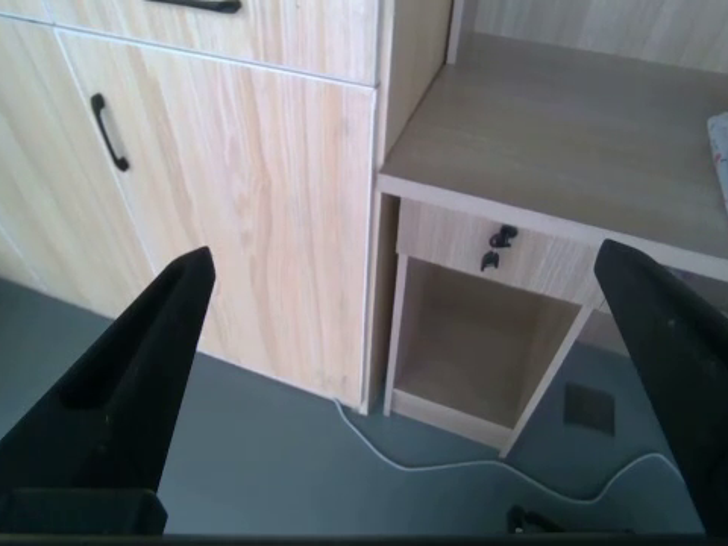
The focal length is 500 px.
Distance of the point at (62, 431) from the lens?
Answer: approx. 74 mm
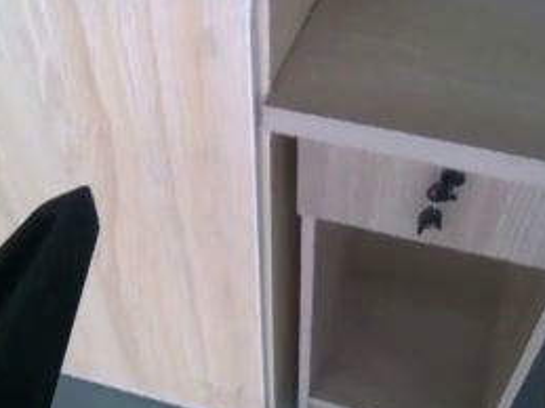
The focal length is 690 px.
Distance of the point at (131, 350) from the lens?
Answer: approx. 974 mm
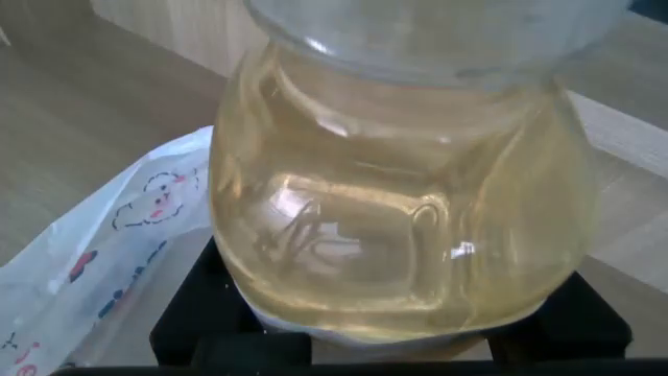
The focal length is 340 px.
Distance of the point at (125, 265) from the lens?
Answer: approx. 303 mm
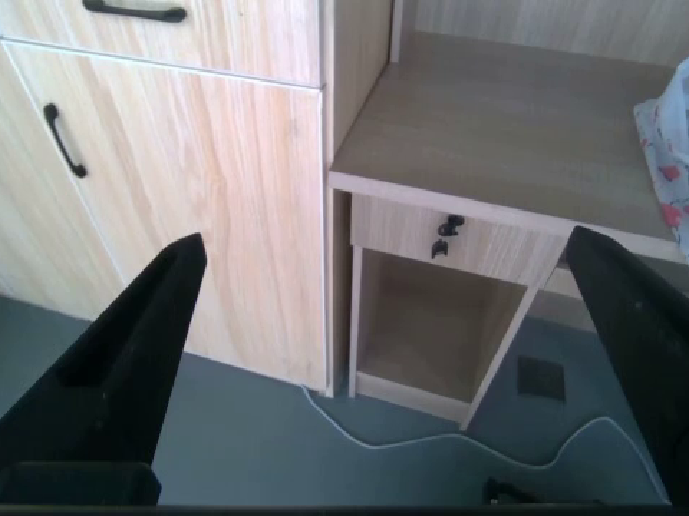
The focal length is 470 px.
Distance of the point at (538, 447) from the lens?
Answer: approx. 1041 mm
